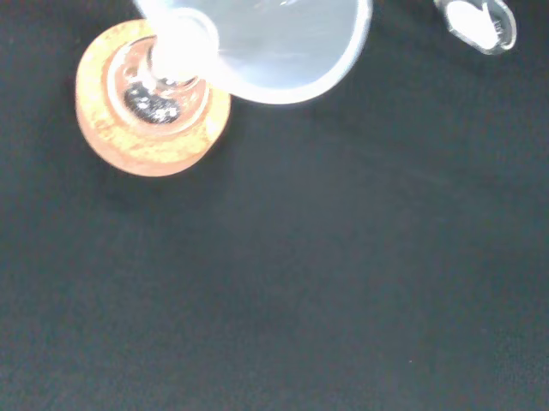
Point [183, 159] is 1.1 inches above the table.
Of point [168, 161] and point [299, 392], point [168, 161] is higher.
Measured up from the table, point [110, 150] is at 0.9 inches.
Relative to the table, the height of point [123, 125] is 1.3 inches.
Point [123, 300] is 0.0 inches above the table.
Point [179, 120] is 1.3 inches above the table.
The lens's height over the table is 11.6 inches.
